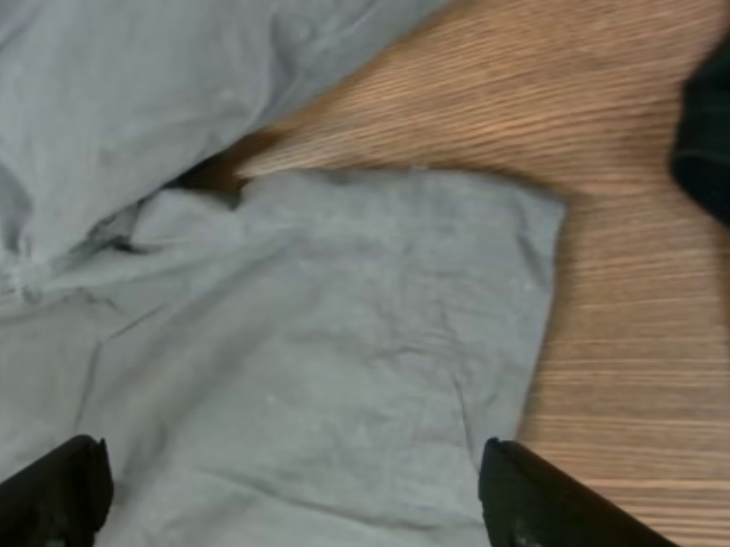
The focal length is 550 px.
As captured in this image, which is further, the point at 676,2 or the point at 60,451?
the point at 676,2

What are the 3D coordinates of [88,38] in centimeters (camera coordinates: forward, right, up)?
(27.7, -14.9, 12.8)

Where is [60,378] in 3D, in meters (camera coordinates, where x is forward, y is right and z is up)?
(0.332, -0.196, -0.068)

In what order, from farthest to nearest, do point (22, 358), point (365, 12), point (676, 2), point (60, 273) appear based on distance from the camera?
point (22, 358) > point (60, 273) > point (365, 12) > point (676, 2)

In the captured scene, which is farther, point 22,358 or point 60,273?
point 22,358

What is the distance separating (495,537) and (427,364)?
167 mm

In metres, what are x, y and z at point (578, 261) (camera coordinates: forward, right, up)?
(0.236, 0.086, 0.005)

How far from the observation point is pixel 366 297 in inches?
10.36

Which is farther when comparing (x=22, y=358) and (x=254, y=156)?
(x=22, y=358)

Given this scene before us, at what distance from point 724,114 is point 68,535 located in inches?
8.87

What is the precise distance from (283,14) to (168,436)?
0.787 ft

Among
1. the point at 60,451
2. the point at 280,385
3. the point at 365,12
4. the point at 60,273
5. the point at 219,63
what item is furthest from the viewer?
the point at 60,273

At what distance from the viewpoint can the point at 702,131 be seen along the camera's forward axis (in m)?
0.203

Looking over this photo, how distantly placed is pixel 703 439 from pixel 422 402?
111mm

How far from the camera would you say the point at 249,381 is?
0.291 meters

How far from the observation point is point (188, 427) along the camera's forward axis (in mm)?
310

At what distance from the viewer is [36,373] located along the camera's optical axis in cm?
33.8

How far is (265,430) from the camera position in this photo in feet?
0.968

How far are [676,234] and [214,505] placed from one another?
272 millimetres

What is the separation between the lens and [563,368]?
0.245 m

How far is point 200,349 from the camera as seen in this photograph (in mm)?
296

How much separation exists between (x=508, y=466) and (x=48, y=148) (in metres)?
0.312

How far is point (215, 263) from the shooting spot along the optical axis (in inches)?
11.11
